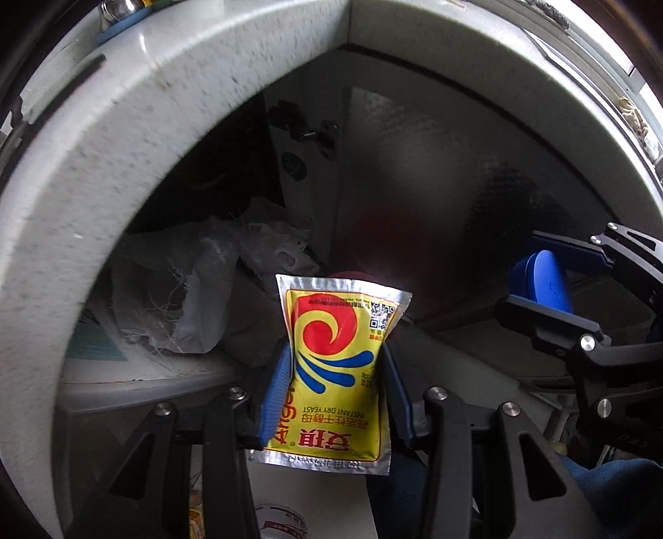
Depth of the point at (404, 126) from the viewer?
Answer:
approx. 20.4 cm
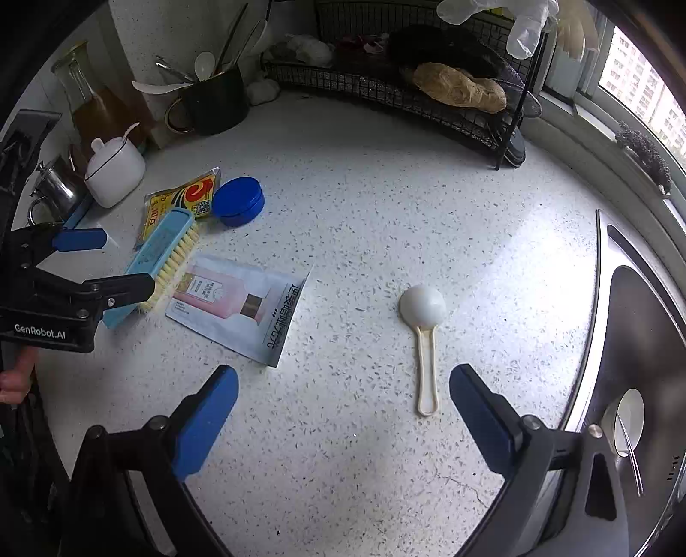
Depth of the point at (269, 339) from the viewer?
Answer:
approx. 16.1 cm
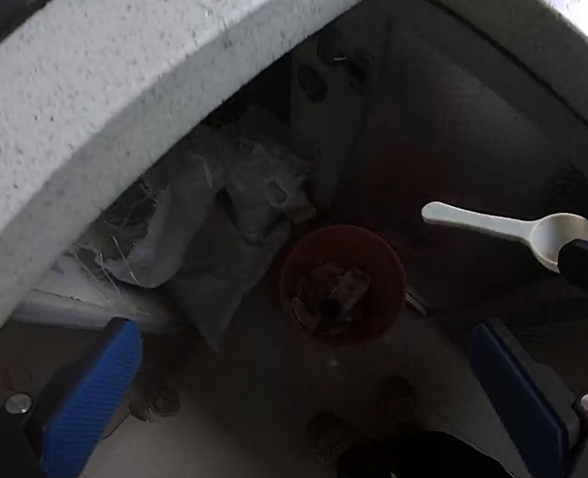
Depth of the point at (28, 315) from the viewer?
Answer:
approx. 22.4 cm
